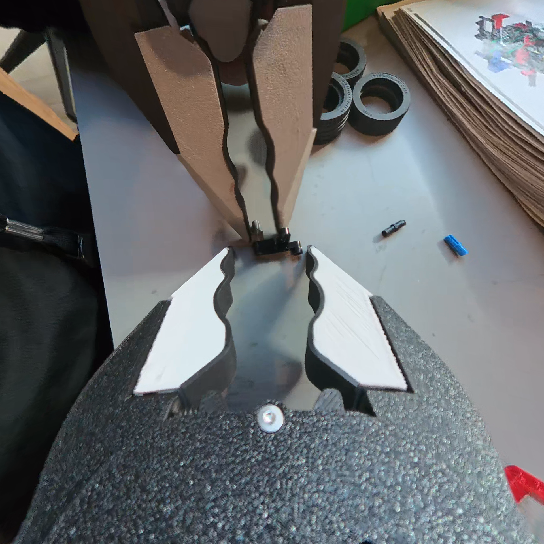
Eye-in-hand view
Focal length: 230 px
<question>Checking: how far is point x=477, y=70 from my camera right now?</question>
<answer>Point x=477, y=70 sits about 15.2 centimeters away.</answer>
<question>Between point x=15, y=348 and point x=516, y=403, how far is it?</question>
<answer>Roughly 28.4 centimeters.</answer>
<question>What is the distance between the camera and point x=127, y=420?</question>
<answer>Roughly 5.5 centimeters from the viewpoint.</answer>
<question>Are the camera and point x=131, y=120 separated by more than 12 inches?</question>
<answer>No.</answer>
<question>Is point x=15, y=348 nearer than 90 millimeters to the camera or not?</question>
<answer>No.</answer>
